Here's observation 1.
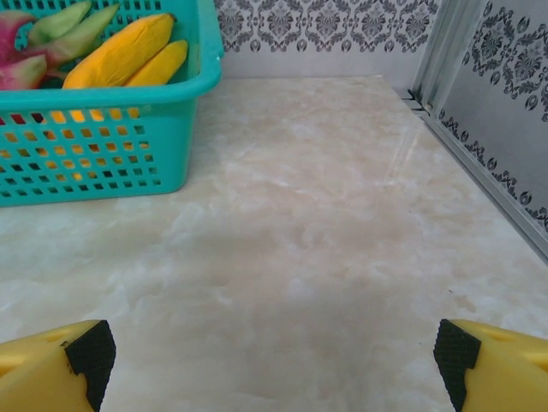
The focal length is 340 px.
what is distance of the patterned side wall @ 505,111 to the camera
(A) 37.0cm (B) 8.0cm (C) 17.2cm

A

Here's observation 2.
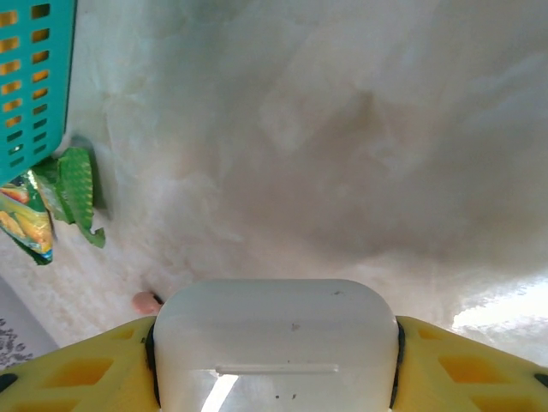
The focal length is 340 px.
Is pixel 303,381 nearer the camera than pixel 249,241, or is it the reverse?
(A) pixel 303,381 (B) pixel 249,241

A

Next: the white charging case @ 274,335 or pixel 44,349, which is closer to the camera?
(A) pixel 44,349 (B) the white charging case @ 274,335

B

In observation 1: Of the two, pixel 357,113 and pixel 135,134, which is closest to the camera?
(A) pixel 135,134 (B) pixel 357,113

A

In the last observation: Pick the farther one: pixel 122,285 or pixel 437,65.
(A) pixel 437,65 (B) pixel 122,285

B

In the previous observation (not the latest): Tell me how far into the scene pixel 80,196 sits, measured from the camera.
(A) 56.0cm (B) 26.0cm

B

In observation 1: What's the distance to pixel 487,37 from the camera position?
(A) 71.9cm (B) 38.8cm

B

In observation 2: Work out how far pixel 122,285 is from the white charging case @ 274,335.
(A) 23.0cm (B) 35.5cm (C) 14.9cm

A

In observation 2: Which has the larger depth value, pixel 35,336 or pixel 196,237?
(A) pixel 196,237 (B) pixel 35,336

B

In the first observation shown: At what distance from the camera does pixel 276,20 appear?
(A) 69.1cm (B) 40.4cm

B

